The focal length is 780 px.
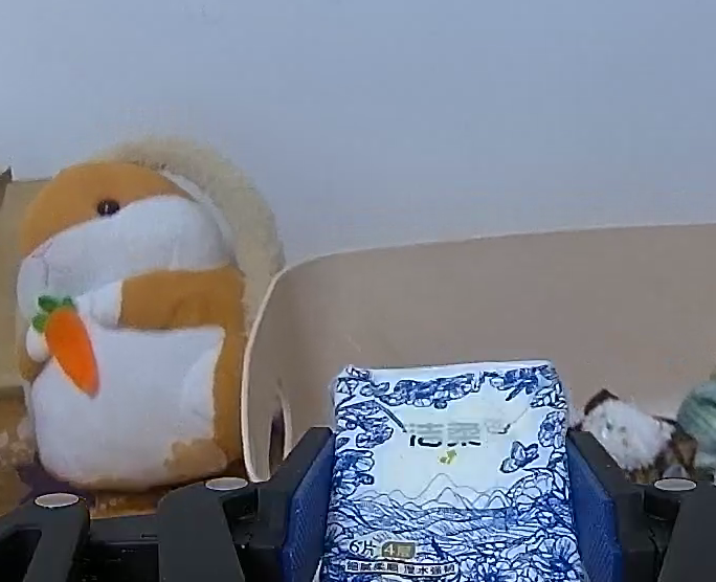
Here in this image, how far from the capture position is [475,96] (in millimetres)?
489

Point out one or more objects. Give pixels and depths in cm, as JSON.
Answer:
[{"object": "blue-and-white tissue pack", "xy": [452, 499], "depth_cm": 13.6}]

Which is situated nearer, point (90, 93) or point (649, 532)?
point (649, 532)

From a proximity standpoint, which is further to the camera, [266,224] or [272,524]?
[266,224]

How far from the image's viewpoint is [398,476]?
142mm

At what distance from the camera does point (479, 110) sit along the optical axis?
49.3 cm

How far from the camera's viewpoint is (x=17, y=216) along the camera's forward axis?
46.9cm

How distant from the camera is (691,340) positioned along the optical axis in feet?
1.358

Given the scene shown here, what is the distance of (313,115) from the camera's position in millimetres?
493

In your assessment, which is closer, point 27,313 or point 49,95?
point 27,313

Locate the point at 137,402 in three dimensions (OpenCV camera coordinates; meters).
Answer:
(-0.104, 0.052, 0.356)

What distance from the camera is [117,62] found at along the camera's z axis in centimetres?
47.6

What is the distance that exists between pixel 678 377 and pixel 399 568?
344 mm

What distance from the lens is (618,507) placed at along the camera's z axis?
4.16 inches

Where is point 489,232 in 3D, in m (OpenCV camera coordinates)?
(0.089, -0.040, 0.527)

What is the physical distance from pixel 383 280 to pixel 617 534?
0.962 ft

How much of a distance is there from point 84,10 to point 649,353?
0.407 m

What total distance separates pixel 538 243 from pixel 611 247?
4.0cm
